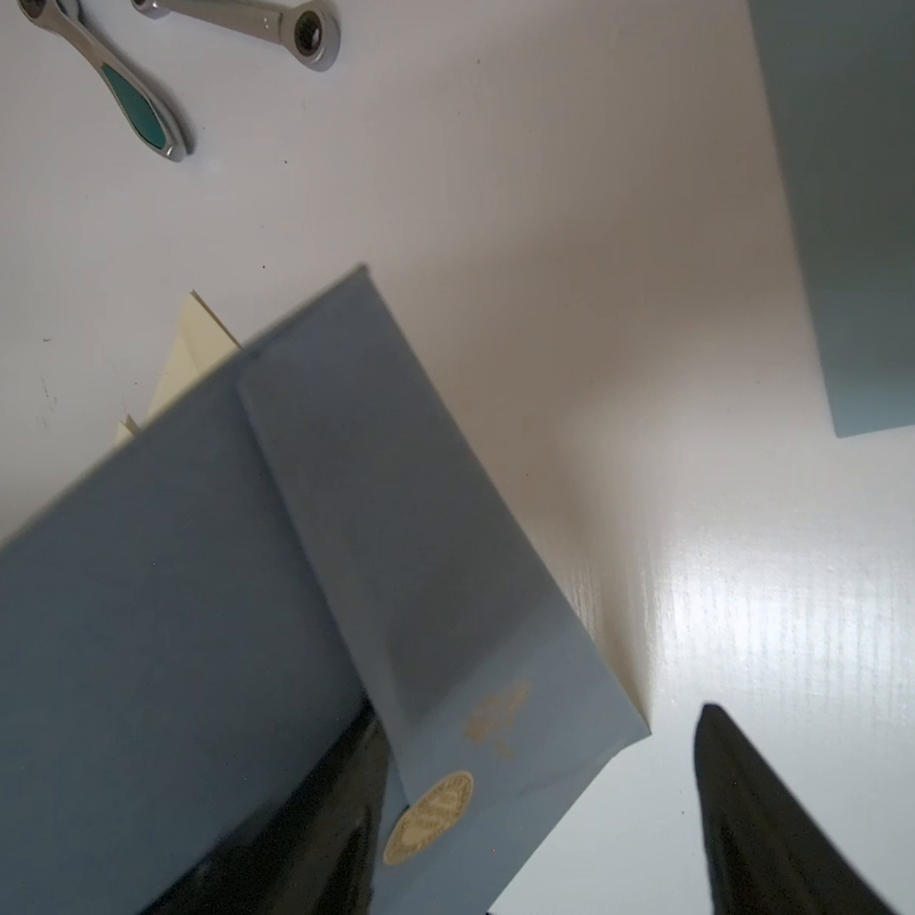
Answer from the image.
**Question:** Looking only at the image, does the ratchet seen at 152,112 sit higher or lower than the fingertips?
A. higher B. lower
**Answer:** A. higher

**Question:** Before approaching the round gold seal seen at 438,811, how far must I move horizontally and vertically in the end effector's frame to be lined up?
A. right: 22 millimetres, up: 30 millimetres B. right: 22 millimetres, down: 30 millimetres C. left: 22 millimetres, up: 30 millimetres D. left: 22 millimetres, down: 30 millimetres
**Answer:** D. left: 22 millimetres, down: 30 millimetres

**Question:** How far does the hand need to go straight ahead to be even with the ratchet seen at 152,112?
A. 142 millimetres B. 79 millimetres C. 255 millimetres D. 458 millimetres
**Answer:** C. 255 millimetres

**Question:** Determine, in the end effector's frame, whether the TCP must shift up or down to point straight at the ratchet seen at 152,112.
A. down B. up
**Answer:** B. up

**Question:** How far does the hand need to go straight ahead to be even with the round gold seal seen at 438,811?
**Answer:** 6 millimetres

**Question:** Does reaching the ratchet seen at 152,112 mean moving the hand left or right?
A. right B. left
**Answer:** B. left

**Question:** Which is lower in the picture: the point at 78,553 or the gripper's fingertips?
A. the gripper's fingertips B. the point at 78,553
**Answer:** A. the gripper's fingertips

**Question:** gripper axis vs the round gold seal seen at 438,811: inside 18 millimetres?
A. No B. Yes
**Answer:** A. No

